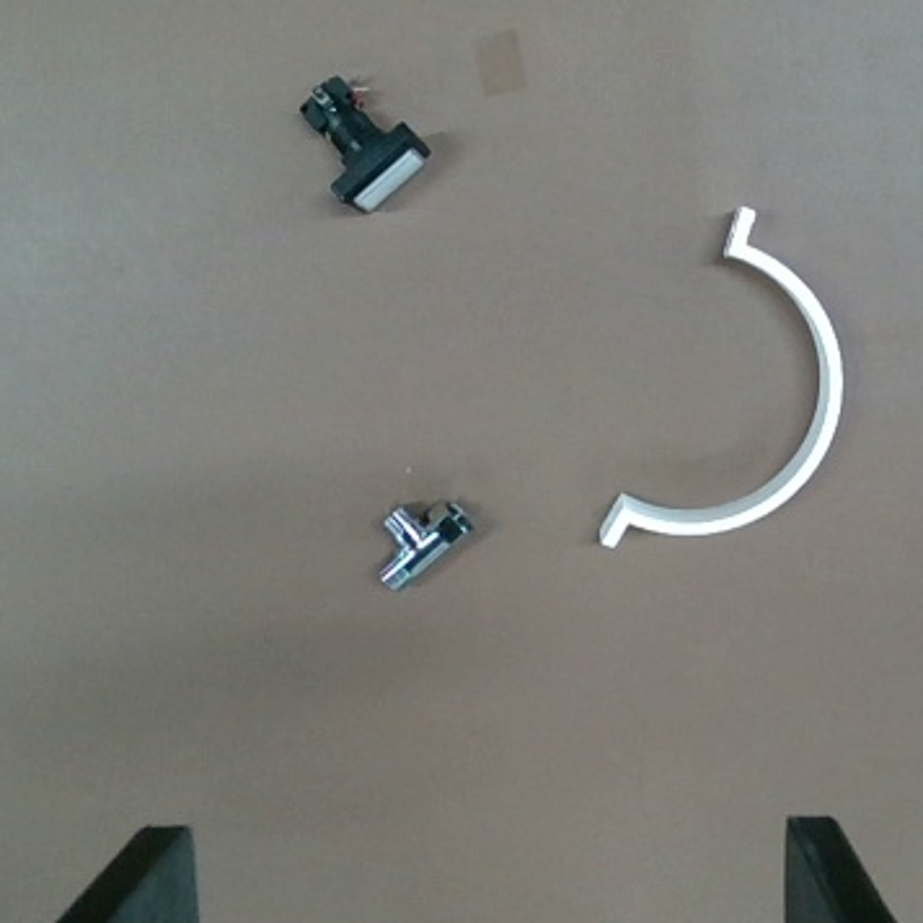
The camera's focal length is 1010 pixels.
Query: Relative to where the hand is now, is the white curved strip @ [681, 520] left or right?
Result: For the white curved strip @ [681, 520], it's right.
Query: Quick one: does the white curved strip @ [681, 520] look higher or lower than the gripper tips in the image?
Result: In the image, the white curved strip @ [681, 520] appears higher than the gripper tips.
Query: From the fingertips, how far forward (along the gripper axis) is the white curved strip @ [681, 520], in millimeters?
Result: 388 mm.
